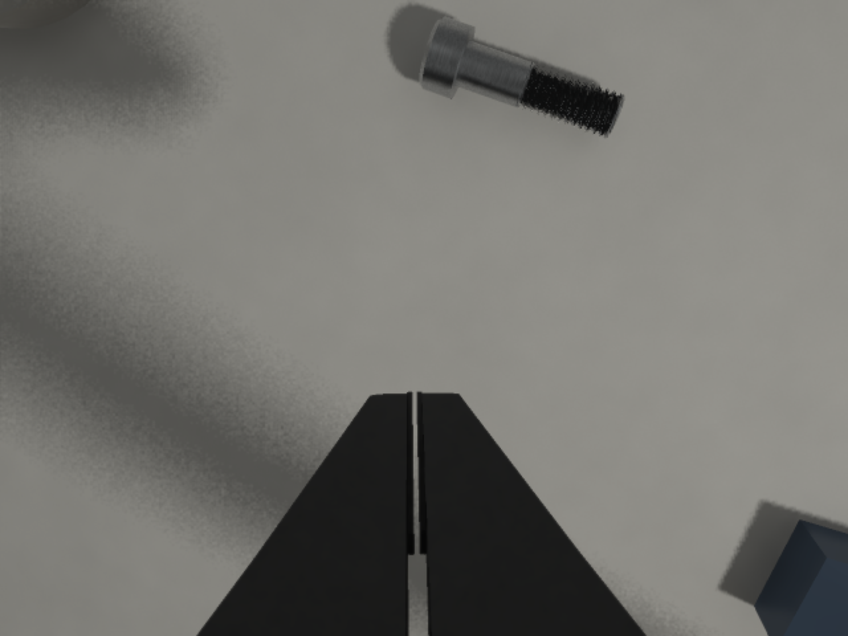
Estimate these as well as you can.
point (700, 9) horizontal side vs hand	right
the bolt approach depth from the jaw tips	13.5 centimeters
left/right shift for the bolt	right: 3.4 centimeters
